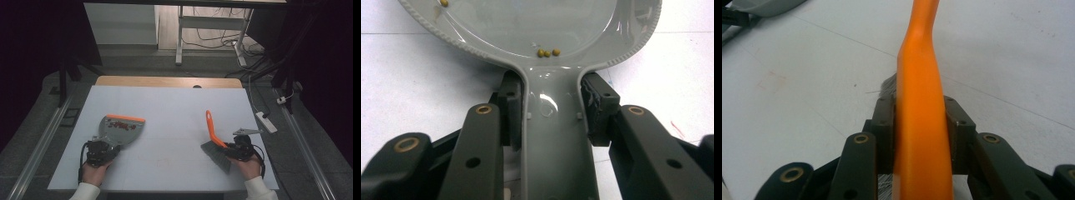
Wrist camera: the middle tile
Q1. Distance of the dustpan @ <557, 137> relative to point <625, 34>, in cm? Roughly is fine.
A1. 8 cm.

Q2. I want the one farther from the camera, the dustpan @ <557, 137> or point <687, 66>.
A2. Point <687, 66>.

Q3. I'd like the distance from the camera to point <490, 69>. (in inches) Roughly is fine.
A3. 4 in.

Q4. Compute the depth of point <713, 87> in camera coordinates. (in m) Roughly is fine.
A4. 0.15 m.

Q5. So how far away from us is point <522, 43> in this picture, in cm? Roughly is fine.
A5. 11 cm.

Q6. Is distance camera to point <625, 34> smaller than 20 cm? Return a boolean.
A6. True

